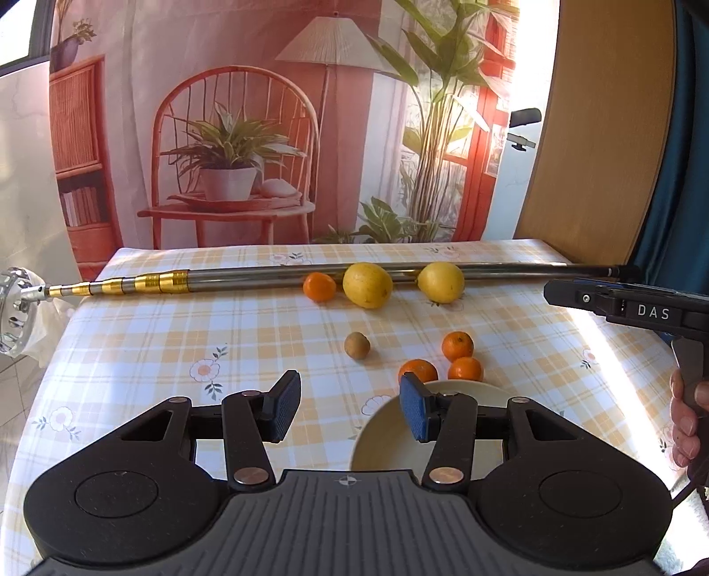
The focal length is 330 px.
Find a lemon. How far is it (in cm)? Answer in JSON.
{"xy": [368, 285], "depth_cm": 38.0}
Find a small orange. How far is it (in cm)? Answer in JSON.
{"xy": [318, 286], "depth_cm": 40.0}
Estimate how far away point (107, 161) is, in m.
0.609
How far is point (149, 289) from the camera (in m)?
0.380
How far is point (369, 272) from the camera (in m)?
0.385
